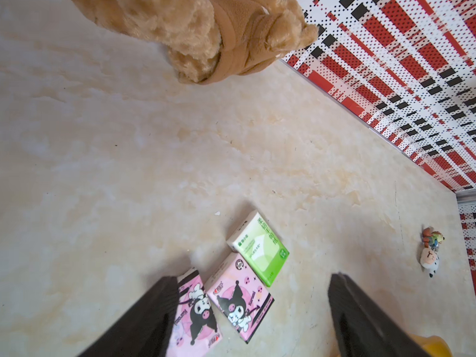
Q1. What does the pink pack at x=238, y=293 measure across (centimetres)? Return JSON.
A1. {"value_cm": 5.3}

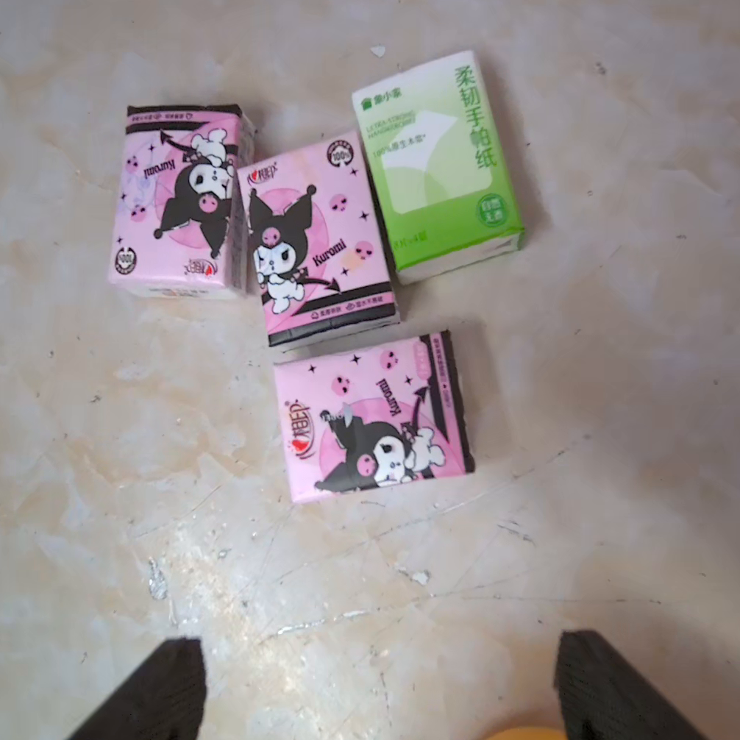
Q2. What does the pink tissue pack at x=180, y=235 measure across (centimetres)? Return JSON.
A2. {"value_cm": 5.5}

